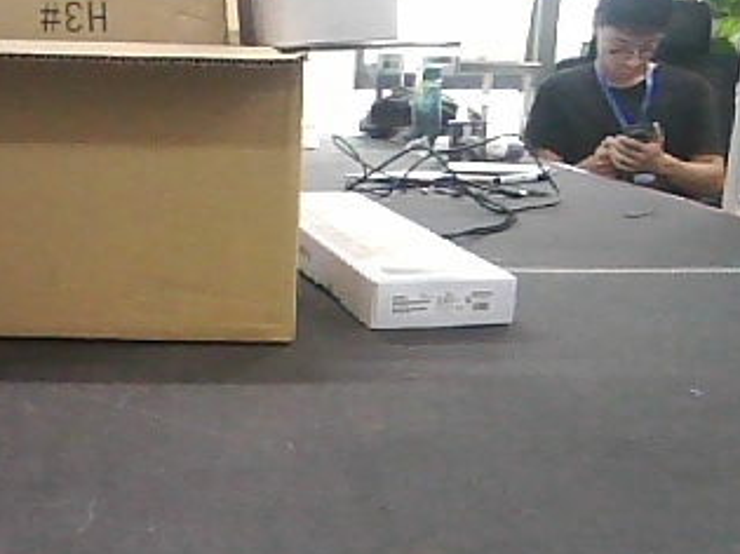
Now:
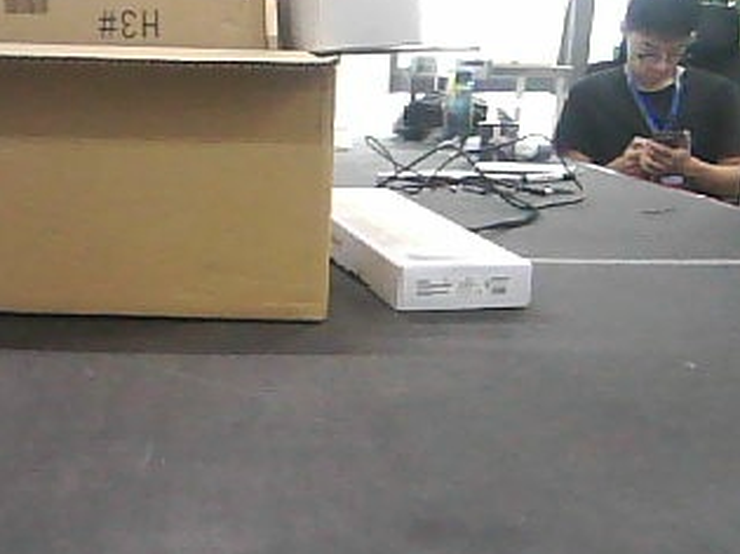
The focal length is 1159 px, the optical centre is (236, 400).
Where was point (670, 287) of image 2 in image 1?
[662, 300]
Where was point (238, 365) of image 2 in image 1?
[197, 397]
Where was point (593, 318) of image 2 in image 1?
[583, 337]
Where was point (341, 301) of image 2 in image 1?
[310, 319]
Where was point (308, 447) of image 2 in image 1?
[276, 500]
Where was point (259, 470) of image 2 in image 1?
[220, 532]
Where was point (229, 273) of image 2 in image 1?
[187, 291]
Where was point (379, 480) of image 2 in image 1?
[358, 543]
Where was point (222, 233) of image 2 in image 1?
[178, 247]
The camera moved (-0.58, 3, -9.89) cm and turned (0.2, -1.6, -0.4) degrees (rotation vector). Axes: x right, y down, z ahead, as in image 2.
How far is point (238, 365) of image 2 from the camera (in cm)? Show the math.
Same point in image 1: (197, 397)
Lens distortion: small
Without the rotation = (197, 397) rotated by (-0.2, 1.6, 0.4) degrees = (229, 401)
Shift in y = 401 - 365 = 36 px
Pixels from centre = 401 - 400 = 1 px
Depth = (focal length · move down - pixels from centre · move ahead) / shift = (1159 · 3 - 1 · (-9.89)) / 36 = (3477 - (-9.89)) / 36 = 3486.89 / 36 = 96.9 cm
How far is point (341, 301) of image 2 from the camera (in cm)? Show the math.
Same point in image 1: (310, 319)
Lens distortion: small
Without the rotation = (310, 319) rotated by (-0.2, 1.6, 0.4) degrees = (343, 324)
Shift in y = 324 - 301 = 23 px
Pixels from centre = 324 - 400 = -76 px
Depth = (focal length · move down - pixels from centre · move ahead) / shift = (1159 · 3 - (-76) · (-9.89)) / 23 = (3477 - 751.64) / 23 = 2725.36 / 23 = 118.5 cm
